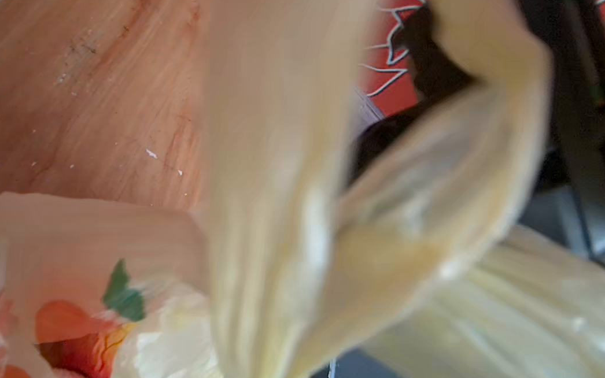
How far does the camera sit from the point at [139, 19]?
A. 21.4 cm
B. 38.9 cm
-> B.
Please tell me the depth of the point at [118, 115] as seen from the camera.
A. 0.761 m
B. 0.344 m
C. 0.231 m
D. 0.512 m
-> B.
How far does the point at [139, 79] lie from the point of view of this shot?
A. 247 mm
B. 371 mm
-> B.
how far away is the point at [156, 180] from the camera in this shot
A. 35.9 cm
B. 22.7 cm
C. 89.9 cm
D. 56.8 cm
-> A.
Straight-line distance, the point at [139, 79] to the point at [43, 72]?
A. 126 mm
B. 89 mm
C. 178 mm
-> B.
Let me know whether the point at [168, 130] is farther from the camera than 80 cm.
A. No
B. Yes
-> A.
